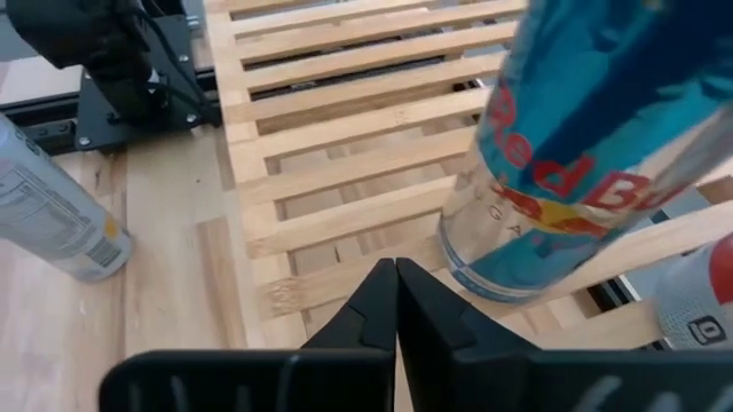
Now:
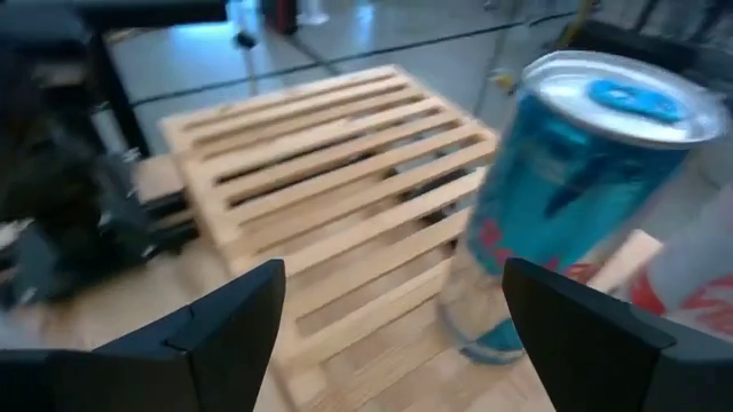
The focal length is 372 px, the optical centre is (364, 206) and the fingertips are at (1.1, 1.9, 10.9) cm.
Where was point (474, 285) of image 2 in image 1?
[480, 195]
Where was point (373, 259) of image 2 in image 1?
[388, 152]
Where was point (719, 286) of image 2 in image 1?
out of view
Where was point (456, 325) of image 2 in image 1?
[453, 243]
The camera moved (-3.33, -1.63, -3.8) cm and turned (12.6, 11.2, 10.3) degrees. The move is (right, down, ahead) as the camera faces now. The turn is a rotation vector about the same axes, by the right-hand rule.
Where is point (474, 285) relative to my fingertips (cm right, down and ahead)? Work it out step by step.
In image 1: (480, 195)
Lens distortion: small
Corrected for the turn = (480, 195) rotated by (-12.6, -11.2, -10.3) degrees = (408, 263)
Parallax in x = 408 − 474 = -66 px
Pixels from centre = 408 − 364 = 44 px
Depth = (focal length × move right − pixels from centre × move ahead) / parallax = (372 × (-3.33) − 44 × (-3.8)) / (-66) = (-1238.76 − (-167.2)) / (-66) = -1071.56 / (-66) = 16.2 cm
Right of the camera = (x − centre x) × depth / focal length = (474 − 364) × 16.2 / 372 = 4.8 cm
Down from the camera = (y − centre y) × depth / focal length = (285 − 206) × 16.2 / 372 = 3.4 cm
From the fingertips = (right, down, depth) − fingertips = (4.8, 3.4, 16.2) − (1.1, 1.9, 10.9) = (3.7, 1.5, 5.3) cm
Between the fingers? no
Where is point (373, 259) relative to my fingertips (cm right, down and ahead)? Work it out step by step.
In image 1: (388, 152)
Lens distortion: small
Corrected for the turn = (388, 152) rotated by (-12.6, -11.2, -10.3) degrees = (312, 237)
Parallax in x = 312 − 373 = -61 px
Pixels from centre = 312 − 364 = -52 px
Depth = (focal length × move right − pixels from centre × move ahead) / parallax = (372 × (-3.33) − (-52) × (-3.8)) / (-61) = (-1238.76 − 197.6) / (-61) = -1436.36 / (-61) = 23.5 cm
Right of the camera = (x − centre x) × depth / focal length = (373 − 364) × 23.5 / 372 = 0.6 cm
Down from the camera = (y − centre y) × depth / focal length = (259 − 206) × 23.5 / 372 = 3.3 cm
From the fingertips = (right, down, depth) − fingertips = (0.6, 3.3, 23.5) − (1.1, 1.9, 10.9) = (-0.5, 1.4, 12.6) cm
Between the fingers? no
